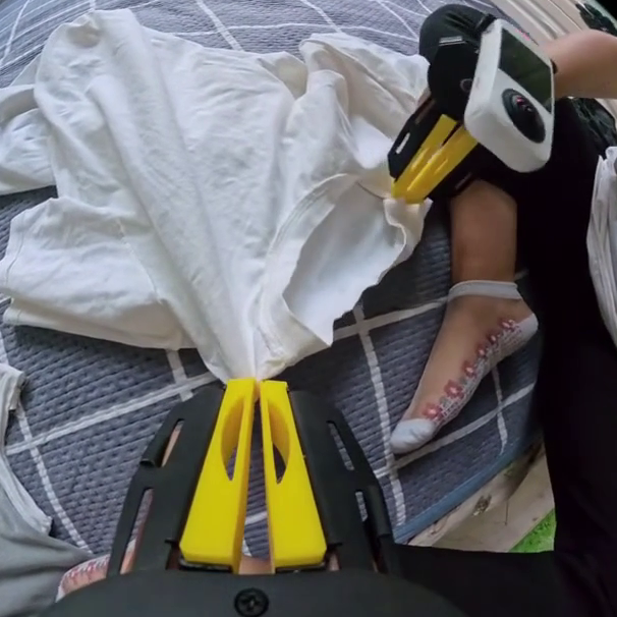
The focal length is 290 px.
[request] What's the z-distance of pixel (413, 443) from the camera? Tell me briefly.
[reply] The range from the camera to pixel (413, 443) is 0.256 m.
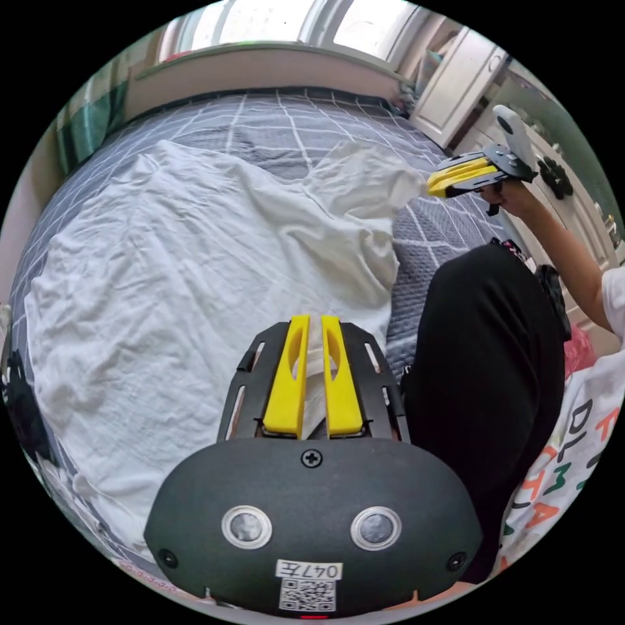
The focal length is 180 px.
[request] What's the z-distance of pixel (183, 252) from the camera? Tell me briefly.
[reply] The range from the camera to pixel (183, 252) is 0.205 m.
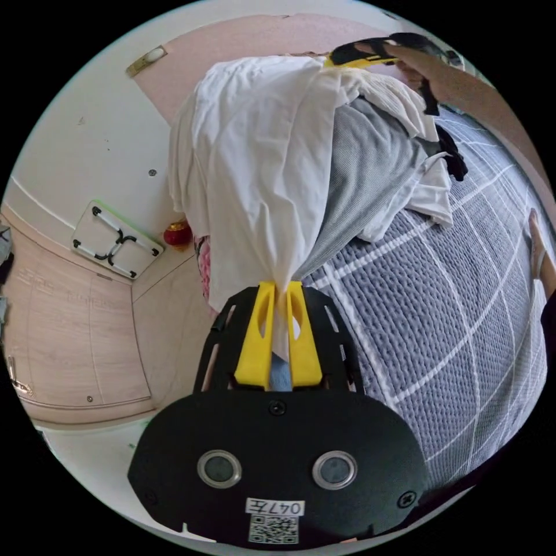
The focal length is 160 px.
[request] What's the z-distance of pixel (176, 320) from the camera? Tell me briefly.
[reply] The range from the camera to pixel (176, 320) is 0.888 m.
